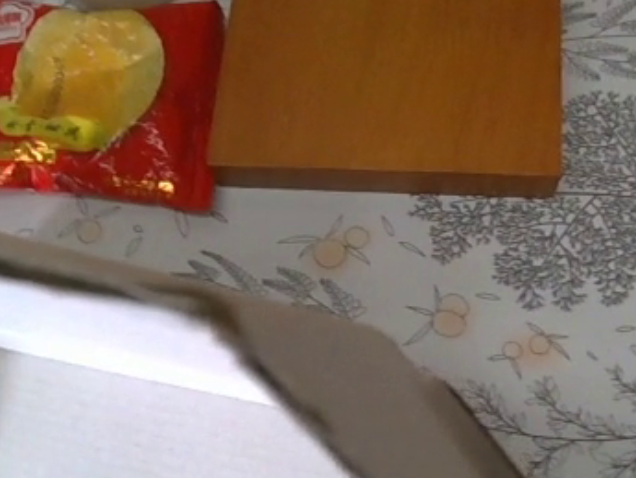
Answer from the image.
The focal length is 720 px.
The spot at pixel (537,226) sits 24.5 cm from the camera.
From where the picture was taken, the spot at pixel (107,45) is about 27.2 cm away.
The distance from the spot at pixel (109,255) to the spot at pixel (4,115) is 6.6 cm.
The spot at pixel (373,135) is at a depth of 24.6 cm.
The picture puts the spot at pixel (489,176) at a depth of 23.8 cm.
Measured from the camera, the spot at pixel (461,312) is 23.9 cm away.
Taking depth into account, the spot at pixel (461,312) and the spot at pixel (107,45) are 16.1 cm apart.
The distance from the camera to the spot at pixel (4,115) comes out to 27.5 cm.
